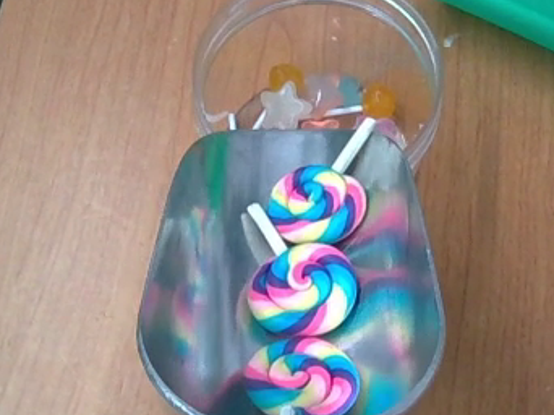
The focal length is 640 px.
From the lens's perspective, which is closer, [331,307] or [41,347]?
[331,307]

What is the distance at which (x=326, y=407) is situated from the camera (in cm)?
11.3

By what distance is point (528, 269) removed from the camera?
0.246m

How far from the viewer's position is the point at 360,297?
130 millimetres

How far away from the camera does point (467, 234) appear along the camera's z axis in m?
0.253

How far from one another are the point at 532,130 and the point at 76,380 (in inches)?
8.27

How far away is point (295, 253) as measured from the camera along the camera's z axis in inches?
5.33

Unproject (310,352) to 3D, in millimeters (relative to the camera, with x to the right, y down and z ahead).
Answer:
(7, 29, 123)

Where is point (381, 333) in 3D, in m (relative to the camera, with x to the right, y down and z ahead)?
(0.020, 0.024, 0.121)

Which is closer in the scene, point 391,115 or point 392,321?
point 392,321

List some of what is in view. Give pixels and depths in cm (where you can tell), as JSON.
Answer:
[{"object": "shiny metal scoop", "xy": [206, 313], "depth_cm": 12.5}, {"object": "clear round jar", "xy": [409, 38]}]

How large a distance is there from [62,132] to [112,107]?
24mm

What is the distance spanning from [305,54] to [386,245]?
0.546 ft

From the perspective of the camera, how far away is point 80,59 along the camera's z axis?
28.9cm

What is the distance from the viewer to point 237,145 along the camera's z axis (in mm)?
156

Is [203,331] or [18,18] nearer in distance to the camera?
[203,331]

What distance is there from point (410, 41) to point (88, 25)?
14.4cm

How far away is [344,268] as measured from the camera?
13.3 centimetres
